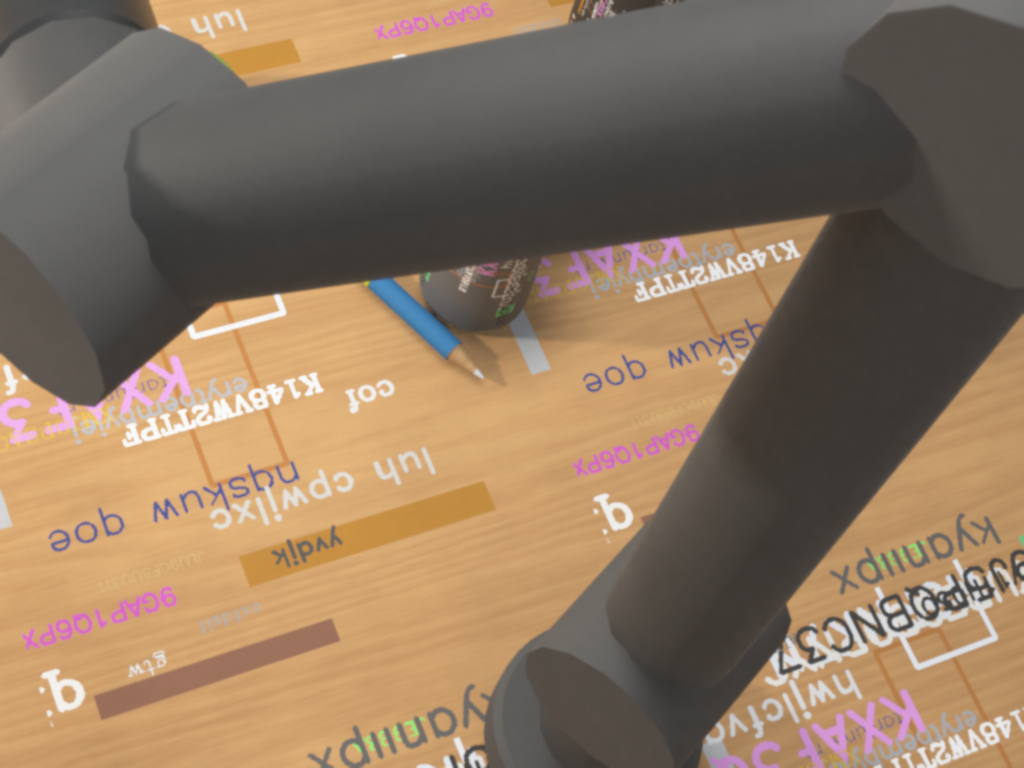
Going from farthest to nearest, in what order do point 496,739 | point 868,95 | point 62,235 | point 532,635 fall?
point 532,635, point 496,739, point 62,235, point 868,95

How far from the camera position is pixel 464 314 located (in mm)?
1098

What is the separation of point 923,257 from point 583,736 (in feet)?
1.360

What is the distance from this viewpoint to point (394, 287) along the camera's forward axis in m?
1.106

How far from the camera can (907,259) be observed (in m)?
0.542

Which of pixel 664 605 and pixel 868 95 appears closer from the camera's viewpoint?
pixel 868 95

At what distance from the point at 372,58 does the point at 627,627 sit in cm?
50.5

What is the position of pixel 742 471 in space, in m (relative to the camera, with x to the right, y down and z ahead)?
(0.082, 0.031, 0.677)

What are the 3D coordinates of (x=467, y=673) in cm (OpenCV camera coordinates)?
(-2.4, 15.6, 102.1)

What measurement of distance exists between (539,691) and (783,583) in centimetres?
19.1

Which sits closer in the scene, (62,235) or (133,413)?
(62,235)

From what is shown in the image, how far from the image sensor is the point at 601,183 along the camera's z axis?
20.57 inches

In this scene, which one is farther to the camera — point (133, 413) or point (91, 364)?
point (133, 413)

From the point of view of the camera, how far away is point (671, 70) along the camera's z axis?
50.9 centimetres

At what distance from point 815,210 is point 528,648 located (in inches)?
20.41

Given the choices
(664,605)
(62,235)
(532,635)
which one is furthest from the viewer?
(532,635)

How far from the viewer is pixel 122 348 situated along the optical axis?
587 millimetres

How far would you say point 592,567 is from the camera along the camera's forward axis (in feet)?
3.490

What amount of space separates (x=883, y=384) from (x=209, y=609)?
0.515 meters

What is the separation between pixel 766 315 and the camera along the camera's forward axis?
45.85 inches

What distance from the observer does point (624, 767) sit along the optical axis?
0.882 metres

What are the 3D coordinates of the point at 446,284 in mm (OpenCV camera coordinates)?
(-37, -57, 1082)

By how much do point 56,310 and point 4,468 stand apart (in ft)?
1.555
